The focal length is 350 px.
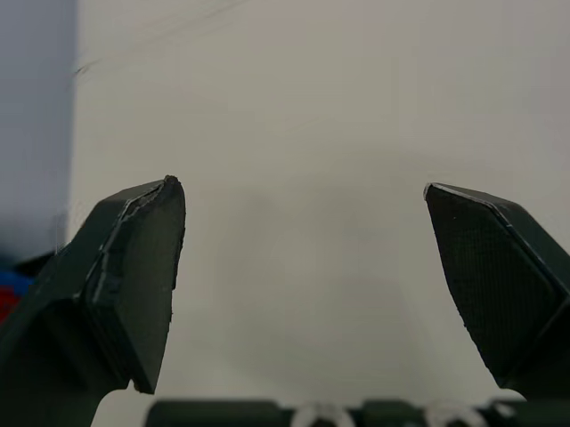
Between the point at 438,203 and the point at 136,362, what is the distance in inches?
3.13

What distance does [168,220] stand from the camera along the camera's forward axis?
8.3 cm

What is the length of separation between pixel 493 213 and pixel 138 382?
7.7cm

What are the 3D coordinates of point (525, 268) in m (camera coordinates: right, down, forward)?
(0.043, 0.010, 0.061)

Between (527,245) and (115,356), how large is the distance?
0.076 meters

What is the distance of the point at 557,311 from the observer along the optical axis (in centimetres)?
5.6

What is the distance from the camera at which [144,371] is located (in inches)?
2.55

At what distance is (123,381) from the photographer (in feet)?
0.211

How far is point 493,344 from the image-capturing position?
70 mm

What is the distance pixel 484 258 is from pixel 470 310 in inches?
0.55

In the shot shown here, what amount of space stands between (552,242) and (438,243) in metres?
0.031

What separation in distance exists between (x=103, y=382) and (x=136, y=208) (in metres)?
0.032

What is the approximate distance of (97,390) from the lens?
61mm

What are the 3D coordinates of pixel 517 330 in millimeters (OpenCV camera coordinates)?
(43, 22, 64)

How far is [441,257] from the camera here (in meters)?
0.091

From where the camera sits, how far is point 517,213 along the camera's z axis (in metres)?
0.068

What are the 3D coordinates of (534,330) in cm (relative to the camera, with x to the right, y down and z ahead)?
(4.4, 2.1, 6.0)

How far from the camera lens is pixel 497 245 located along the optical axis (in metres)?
0.068
